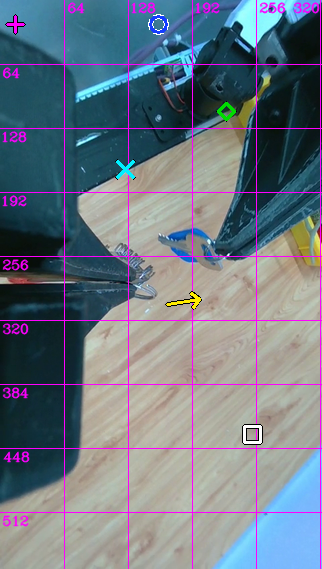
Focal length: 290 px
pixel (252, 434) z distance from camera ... 22 inches
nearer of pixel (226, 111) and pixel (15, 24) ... pixel (15, 24)
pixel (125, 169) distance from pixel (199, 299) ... 10 inches
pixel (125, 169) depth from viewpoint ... 18 inches
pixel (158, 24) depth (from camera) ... 19 inches
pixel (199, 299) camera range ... 20 inches
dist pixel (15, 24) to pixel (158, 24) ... 9 inches
